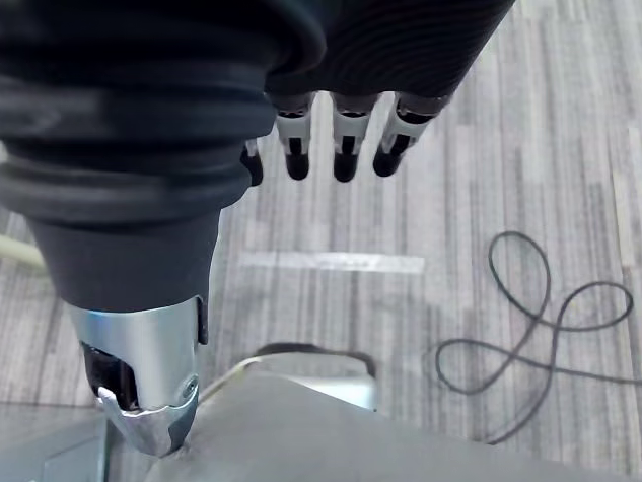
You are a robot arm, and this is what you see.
Q: From where this photo was taken, how far away is the spot at 72,277? (Unit: centimetres) Number only.
A: 7.1
Q: Give the depth of the spot at 332,189 relative to the camera. (Unit: centimetres) Number only.
A: 54.9
Q: What's the distance to the spot at 301,155 from the camera position? (Unit: centimetres) Number only.
A: 16.6
Q: In this picture, how far from the camera is the spot at 135,392? (Unit: centimetres) Number only.
A: 9.3
Q: Let me know the depth of the spot at 431,100. (Unit: centimetres) Number only.
A: 10.8
Q: In this image, which is closer: the spot at 255,40 or the spot at 290,428?
A: spot at 255,40
